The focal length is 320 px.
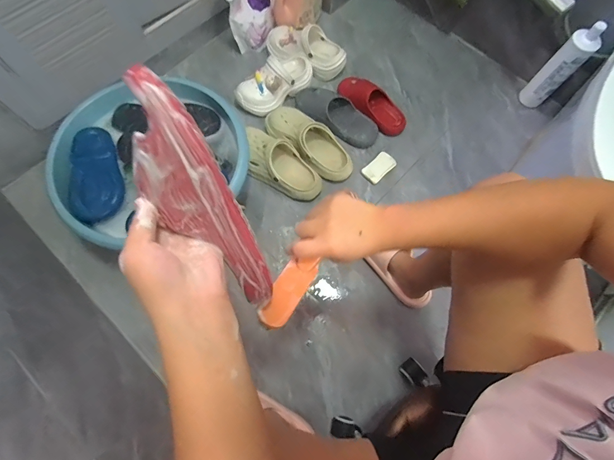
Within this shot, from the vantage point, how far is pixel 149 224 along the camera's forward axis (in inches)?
10.57

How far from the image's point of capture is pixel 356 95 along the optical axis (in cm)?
102.8

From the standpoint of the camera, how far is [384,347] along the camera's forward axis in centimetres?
82.4

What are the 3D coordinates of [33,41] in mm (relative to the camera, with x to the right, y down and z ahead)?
(-611, -421, 739)

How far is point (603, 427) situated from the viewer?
22.8cm

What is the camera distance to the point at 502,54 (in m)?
1.16

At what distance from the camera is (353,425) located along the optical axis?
2.353 feet

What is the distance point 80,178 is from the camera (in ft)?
2.46

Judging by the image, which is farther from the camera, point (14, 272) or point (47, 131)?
point (47, 131)

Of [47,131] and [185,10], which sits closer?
[47,131]

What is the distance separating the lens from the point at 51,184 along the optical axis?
0.74m

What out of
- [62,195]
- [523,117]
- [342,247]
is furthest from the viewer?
[523,117]

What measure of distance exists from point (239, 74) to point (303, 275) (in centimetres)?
88.8

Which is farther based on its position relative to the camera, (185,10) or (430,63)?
(430,63)

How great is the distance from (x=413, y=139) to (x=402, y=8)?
0.55m

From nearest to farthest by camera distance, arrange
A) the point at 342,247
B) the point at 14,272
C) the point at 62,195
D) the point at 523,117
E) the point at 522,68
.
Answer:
the point at 342,247
the point at 14,272
the point at 62,195
the point at 523,117
the point at 522,68

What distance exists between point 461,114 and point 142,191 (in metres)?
1.04

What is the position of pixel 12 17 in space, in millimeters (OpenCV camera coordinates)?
(-615, -443, 691)

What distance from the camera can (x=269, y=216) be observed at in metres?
0.92

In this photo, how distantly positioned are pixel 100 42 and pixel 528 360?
1.10 metres

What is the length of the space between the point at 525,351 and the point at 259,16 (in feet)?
3.73

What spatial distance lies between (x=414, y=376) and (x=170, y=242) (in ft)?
2.23

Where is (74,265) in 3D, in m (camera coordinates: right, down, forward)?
(-0.612, 0.095, 0.858)
